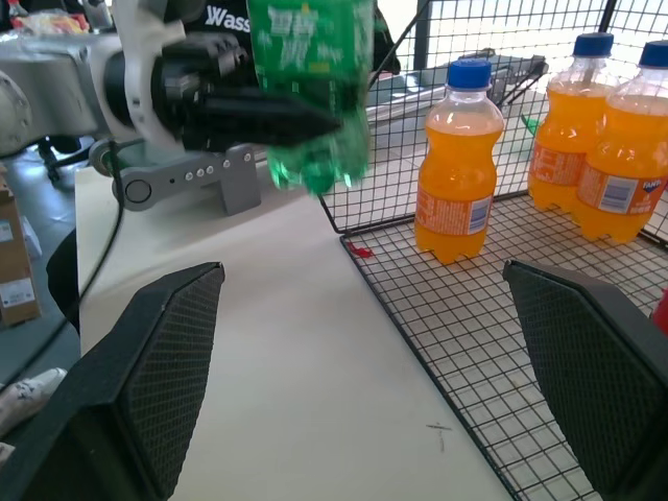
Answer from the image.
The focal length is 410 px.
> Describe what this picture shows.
Two dark gripper fingers are in the foreground over a white table, with bottles of orange drink standing on a black wire mesh rack and another robot arm holding a green object at the upper left.
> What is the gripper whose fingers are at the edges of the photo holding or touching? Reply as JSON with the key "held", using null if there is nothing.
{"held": null}
> Could you estimate how far the point at [209, 88] is from the camera? A rough figure will do.
233 millimetres
> So how far away from us is the bottle at pixel [314, 93] in this picture? A rough figure will do.
222 millimetres
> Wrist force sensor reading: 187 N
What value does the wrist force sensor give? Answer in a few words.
187 N
> Camera distance of the point at [490, 445]? A rough figure will do.
220 millimetres
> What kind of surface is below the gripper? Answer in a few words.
A white tabletop with black wire mesh
